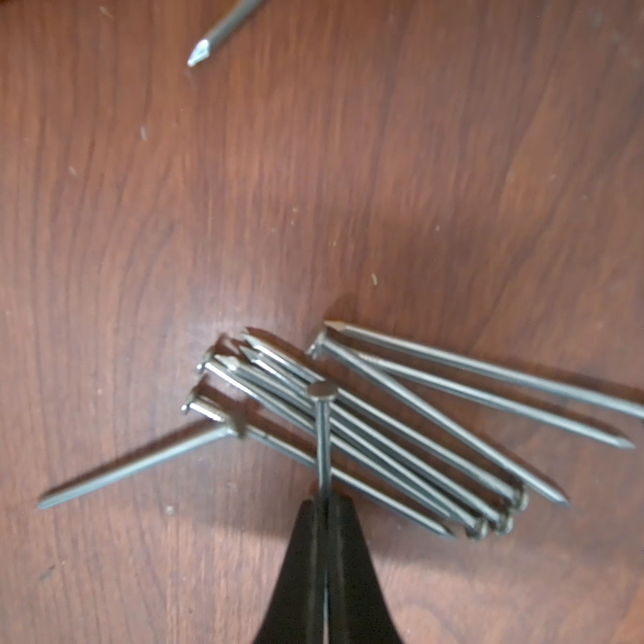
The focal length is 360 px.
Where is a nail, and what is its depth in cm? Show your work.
Location: (343, 354)
Edges: (315, 340), (555, 502)
Size in the image = √((555 - 315)² + (502 - 340)²) = 290 px
Physical size ≈ 7.1 cm
Distance from the camera = focal length × physical size / size in the image = 360 × 7.1 / 290 = 8.8 cm
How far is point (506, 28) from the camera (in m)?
0.065
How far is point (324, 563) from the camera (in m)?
0.077
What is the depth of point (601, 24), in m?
0.064
